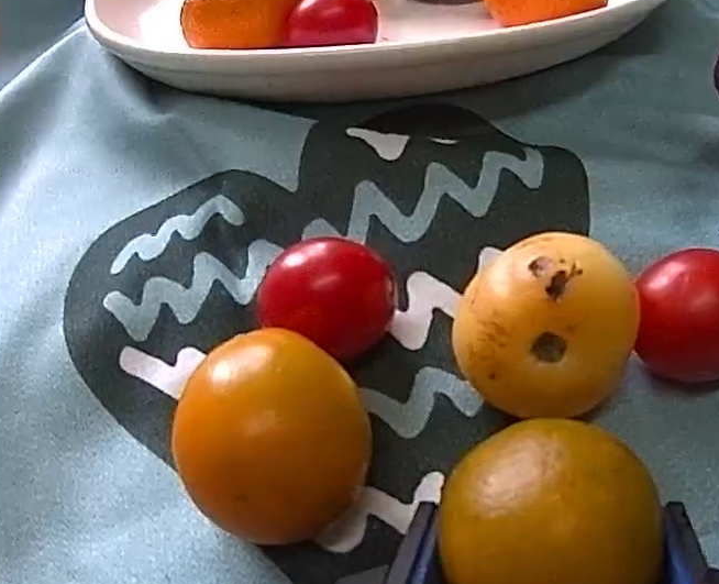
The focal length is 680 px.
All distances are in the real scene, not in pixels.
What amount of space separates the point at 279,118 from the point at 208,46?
5.2 cm

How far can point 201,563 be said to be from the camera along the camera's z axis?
126 mm

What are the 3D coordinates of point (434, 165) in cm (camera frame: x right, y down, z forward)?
(1.9, -3.3, 17.5)

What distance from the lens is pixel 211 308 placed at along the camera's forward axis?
0.545 feet

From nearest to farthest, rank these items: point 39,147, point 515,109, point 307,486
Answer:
point 307,486
point 515,109
point 39,147

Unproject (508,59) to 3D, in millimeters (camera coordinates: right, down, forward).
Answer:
(41, -69, 187)

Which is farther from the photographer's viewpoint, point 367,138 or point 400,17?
point 400,17

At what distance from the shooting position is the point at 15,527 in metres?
0.135

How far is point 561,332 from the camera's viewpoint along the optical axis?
0.393ft

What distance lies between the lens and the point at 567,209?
169 millimetres

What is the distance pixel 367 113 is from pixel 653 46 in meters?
0.110

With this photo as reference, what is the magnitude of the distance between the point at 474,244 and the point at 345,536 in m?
0.078

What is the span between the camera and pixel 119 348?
16.3 cm

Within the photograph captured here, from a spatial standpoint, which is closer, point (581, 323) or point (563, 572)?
point (563, 572)

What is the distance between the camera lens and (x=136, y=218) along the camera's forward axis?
196 millimetres

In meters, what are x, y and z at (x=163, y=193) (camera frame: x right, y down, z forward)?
(-0.062, -0.030, 0.202)

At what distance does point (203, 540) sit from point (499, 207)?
107mm

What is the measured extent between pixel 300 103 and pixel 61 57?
5.14 inches

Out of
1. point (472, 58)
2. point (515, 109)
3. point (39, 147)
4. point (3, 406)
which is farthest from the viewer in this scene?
point (39, 147)

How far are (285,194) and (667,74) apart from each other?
13.5 centimetres

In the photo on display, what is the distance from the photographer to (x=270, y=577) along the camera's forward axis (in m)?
0.123

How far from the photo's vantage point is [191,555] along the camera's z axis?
0.420 ft

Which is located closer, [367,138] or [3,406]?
[3,406]
